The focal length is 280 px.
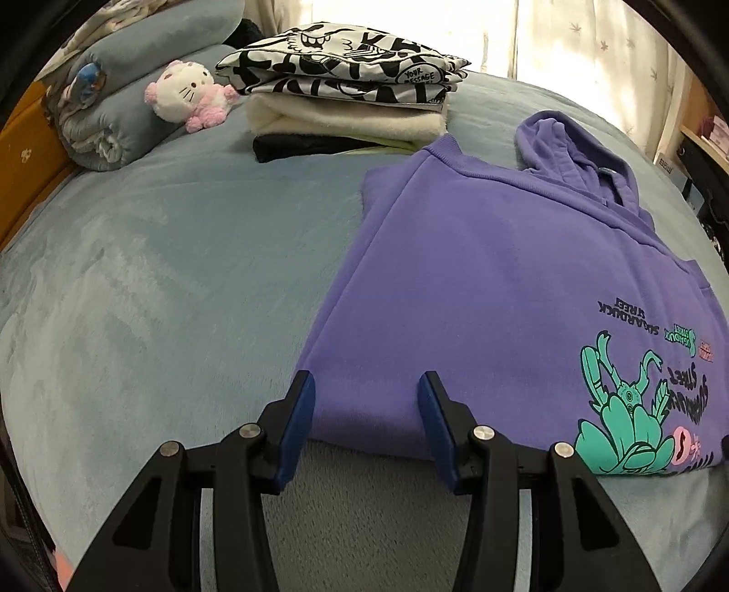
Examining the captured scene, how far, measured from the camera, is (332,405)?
0.383ft

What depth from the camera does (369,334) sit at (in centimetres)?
13.4

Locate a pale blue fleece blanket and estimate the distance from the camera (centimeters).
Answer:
[159,273], 18.9 centimeters

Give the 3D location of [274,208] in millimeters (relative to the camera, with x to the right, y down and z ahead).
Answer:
(-79, -92, 233)

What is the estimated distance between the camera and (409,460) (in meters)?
0.113

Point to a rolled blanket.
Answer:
(114, 114)

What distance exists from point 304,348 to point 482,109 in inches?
22.87

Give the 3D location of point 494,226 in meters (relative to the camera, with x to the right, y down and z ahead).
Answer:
(0.092, -0.059, 0.177)

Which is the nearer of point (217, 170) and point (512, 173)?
point (512, 173)

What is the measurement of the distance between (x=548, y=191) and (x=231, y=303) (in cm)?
28.1

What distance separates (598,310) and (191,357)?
261mm

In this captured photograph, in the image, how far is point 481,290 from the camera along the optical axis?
0.149 metres

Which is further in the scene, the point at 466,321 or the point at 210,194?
the point at 210,194

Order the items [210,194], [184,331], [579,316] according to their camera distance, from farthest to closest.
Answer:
[210,194]
[184,331]
[579,316]

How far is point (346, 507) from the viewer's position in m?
0.100

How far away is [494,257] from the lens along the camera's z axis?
6.39 inches

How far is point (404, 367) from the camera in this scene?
0.125 meters

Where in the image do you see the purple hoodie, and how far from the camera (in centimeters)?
(479, 283), 15.1 centimeters

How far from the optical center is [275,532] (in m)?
0.092

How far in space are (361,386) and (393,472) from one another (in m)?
0.043
